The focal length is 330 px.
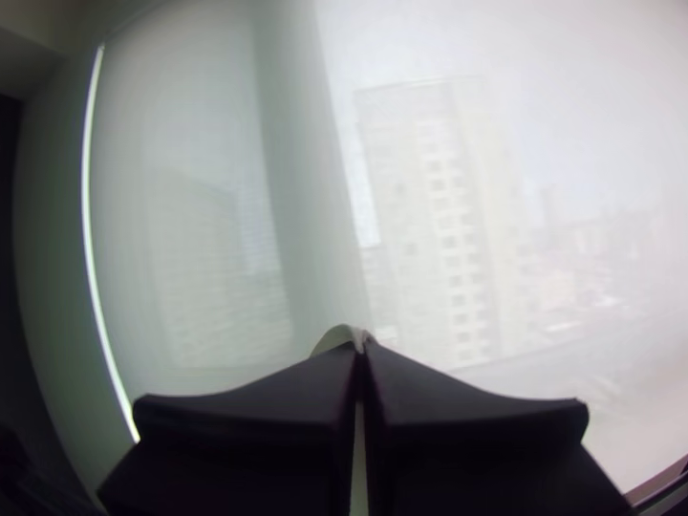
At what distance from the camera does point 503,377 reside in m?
0.527

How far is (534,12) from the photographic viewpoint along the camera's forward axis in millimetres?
458

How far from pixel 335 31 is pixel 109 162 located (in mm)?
588

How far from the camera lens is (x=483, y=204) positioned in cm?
51.7

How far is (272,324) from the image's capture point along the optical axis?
1.846 feet

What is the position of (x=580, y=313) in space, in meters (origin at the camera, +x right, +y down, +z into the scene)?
(0.449, 0.105, 0.504)

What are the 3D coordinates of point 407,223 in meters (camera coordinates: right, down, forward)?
(0.104, -0.058, 0.535)

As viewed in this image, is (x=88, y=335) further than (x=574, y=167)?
Yes

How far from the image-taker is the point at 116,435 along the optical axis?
640mm

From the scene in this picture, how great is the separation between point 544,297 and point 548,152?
26.6cm

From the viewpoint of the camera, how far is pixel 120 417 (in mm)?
630

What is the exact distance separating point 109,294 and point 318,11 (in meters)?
0.763

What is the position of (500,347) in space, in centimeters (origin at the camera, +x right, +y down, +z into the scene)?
(27.7, 15.9, 52.5)

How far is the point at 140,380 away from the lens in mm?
609

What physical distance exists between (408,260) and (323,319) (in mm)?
174

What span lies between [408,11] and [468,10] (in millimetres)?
123

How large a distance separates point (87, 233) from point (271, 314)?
1.772 ft

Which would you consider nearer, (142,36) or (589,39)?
(589,39)

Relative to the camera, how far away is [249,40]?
0.554 meters

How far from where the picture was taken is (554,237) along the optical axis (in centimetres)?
50.4
